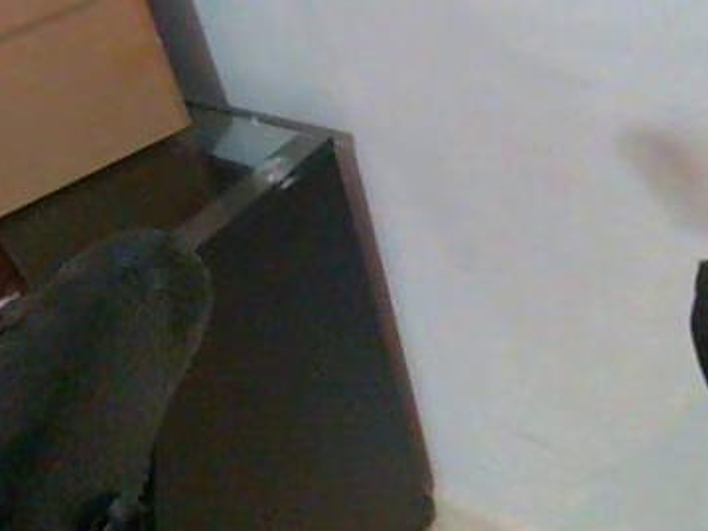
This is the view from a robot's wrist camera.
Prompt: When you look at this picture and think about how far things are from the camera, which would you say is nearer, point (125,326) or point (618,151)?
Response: point (125,326)

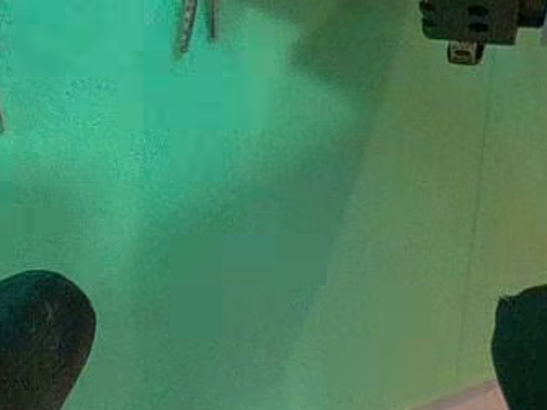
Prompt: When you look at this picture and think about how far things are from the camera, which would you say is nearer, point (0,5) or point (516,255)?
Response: point (0,5)

